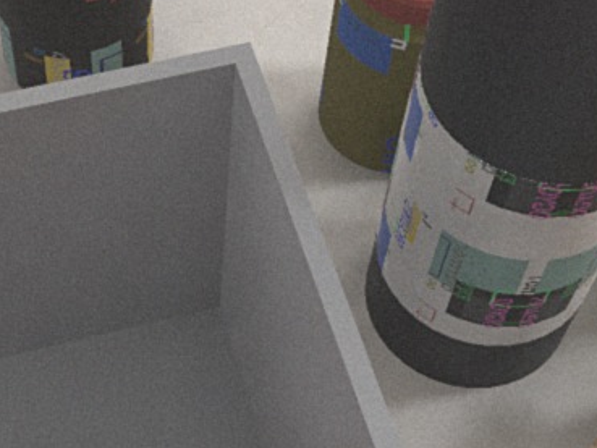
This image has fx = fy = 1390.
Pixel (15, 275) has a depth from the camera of 0.521 metres.
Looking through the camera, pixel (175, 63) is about 0.451 metres away.
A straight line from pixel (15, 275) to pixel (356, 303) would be 0.156 metres long.
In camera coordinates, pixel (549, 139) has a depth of 0.436 metres.
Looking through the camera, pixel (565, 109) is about 0.422 metres away.
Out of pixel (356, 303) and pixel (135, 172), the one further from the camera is pixel (356, 303).
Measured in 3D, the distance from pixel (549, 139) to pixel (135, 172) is 0.144 metres.
